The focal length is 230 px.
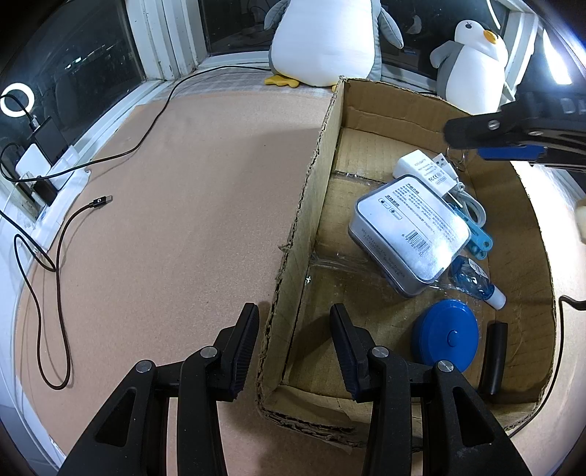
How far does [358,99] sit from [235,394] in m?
0.252

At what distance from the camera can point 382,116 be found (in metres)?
0.194

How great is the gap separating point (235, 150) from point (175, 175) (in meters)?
0.065

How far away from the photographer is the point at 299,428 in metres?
0.055

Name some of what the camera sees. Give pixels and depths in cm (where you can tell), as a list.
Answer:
- black cylinder (494, 355)
- black cable (55, 264)
- small blue bottle (476, 280): 11.7 cm
- blue round case (445, 335): 10.3 cm
- power strip (60, 177)
- tan mat (165, 220): 16.8 cm

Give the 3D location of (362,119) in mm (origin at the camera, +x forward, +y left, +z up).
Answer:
(203, -73, 138)

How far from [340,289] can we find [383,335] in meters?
0.040

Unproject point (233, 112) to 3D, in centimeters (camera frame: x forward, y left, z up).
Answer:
(24.3, 7.8, 17.5)

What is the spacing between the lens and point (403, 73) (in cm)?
30.7

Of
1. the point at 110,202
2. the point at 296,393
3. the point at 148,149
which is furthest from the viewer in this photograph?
the point at 148,149

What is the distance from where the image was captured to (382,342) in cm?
11.9

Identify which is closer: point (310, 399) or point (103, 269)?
point (310, 399)

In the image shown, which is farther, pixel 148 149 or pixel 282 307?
pixel 148 149

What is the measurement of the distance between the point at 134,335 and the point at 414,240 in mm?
200

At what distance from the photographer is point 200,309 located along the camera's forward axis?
0.136 meters

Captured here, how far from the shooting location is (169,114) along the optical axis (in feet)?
0.846

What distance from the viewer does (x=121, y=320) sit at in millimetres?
129

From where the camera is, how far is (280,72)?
0.899 ft
